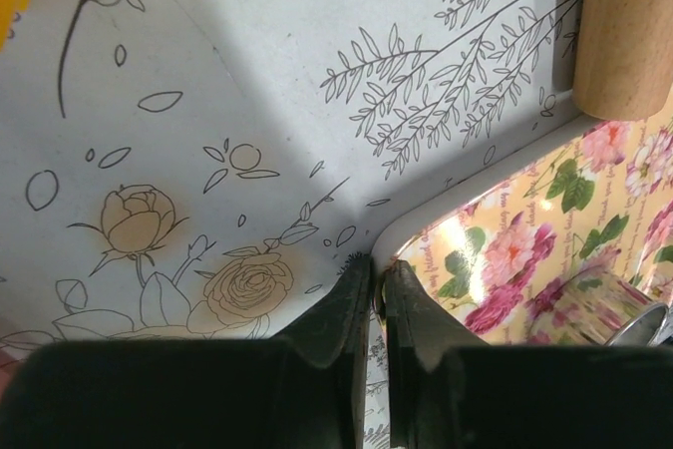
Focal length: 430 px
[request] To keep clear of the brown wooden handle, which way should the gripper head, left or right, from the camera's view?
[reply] Left.
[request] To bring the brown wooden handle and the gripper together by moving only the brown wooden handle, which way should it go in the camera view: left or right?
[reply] Left.
